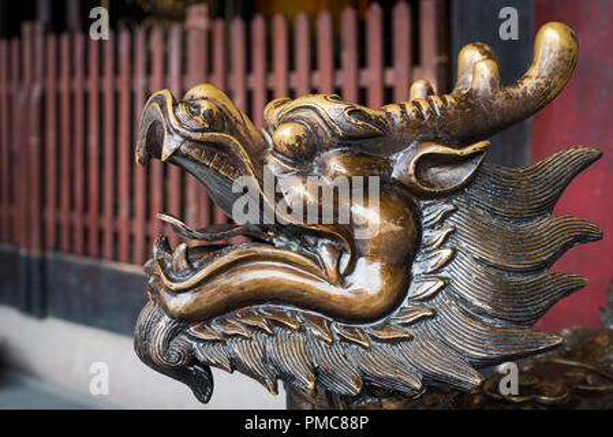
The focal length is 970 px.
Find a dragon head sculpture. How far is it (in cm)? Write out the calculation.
Position in the image: (344, 273)
Endpoints: (152, 286), (598, 154)
Size in pixels = sqrt((598 - 152)**2 + (286 - 154)**2) = 465 px
True size ~ 40.0 cm
Distance from the camera = focal length * true size / size in pixels = 970 * 40.0 / 465 = 83.4 cm
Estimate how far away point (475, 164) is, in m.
0.84
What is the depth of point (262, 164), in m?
0.83
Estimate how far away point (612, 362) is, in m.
1.14
